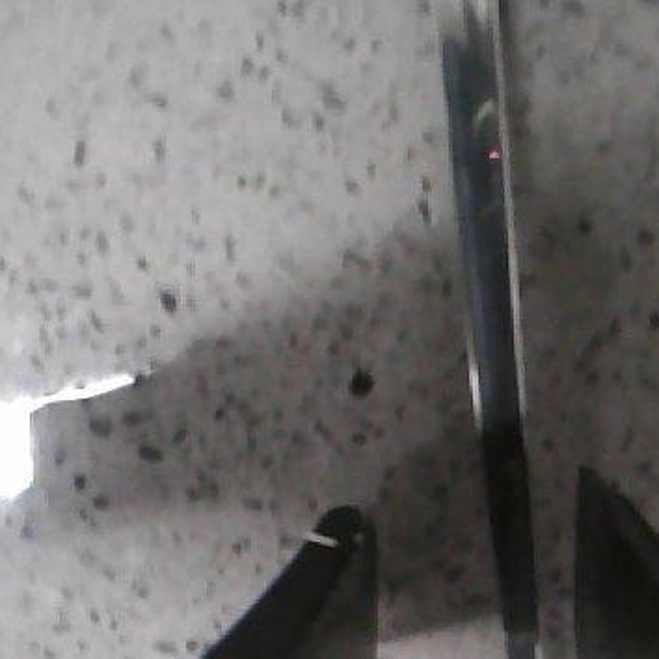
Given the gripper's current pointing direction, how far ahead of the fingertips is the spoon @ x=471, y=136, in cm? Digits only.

2.0

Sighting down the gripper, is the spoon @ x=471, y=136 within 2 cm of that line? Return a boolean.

False

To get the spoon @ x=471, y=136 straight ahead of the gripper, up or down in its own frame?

up

